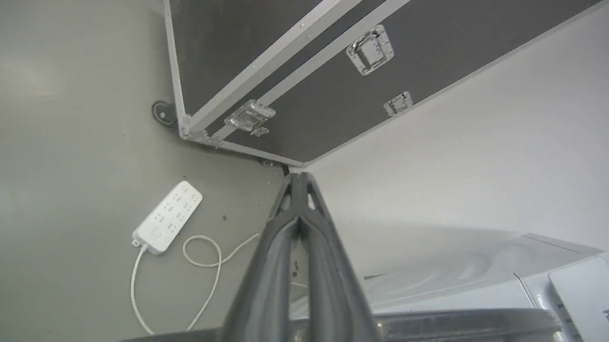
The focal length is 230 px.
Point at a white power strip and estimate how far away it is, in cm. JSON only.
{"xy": [155, 234], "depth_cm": 64.2}
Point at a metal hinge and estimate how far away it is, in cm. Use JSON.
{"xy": [252, 114], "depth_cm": 77.3}
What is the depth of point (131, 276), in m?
0.57
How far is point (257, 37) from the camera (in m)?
0.69
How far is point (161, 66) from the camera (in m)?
1.03
